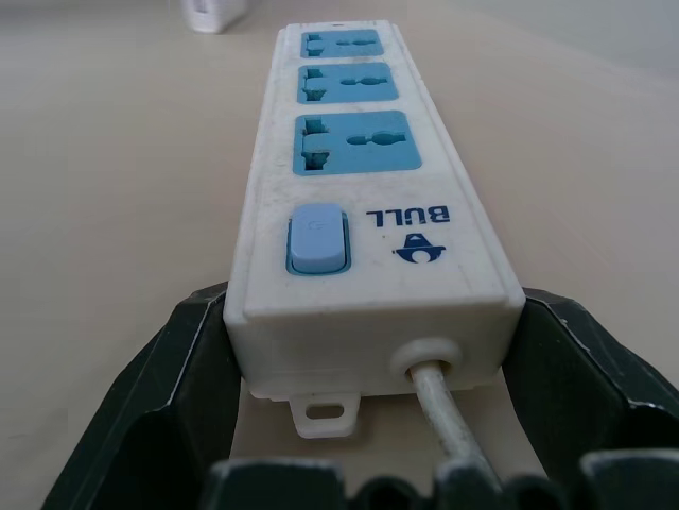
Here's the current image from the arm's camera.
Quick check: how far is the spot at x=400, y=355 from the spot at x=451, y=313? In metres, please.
0.013 metres
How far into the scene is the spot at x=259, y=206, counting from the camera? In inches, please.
3.8 inches
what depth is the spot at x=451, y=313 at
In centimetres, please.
7.7 centimetres
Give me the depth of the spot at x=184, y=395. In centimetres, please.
6.0 centimetres
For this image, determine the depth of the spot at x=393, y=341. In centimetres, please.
8.0 centimetres
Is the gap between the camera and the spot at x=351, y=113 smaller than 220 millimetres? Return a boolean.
true
